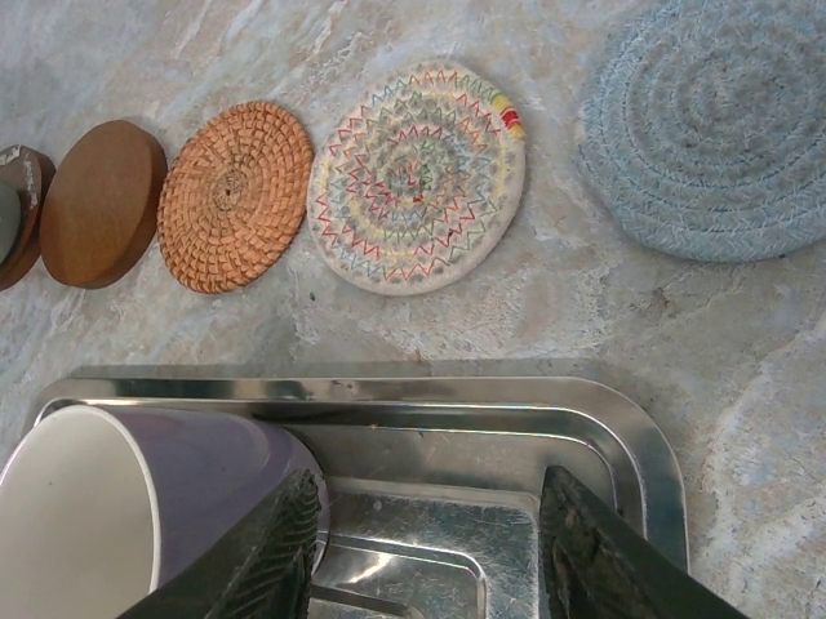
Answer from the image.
Prompt: I need the purple cup at pixel (194,477) at the blue-grey coaster at pixel (704,128). Do I move it left or right in the picture?
Response: right

Prompt: Which vertical direction in the image is the blue-grey coaster at pixel (704,128) from the purple cup at pixel (194,477)? Answer up or down.
Response: up

